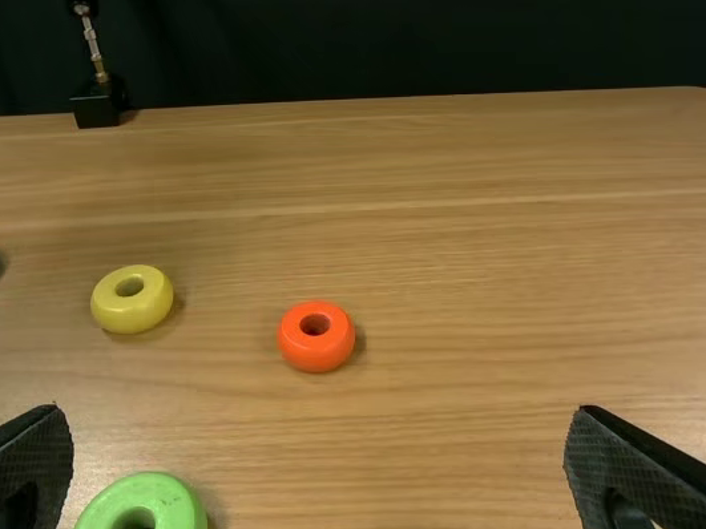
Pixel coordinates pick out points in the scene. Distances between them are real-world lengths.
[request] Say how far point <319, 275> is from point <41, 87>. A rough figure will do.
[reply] Looks like 55 cm.
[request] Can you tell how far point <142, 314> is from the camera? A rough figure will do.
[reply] Point <142, 314> sits about 30 cm away.
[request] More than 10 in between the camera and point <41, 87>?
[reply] yes
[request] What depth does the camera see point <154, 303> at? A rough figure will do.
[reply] I'd estimate 30 cm.
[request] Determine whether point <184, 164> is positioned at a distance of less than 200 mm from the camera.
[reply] no
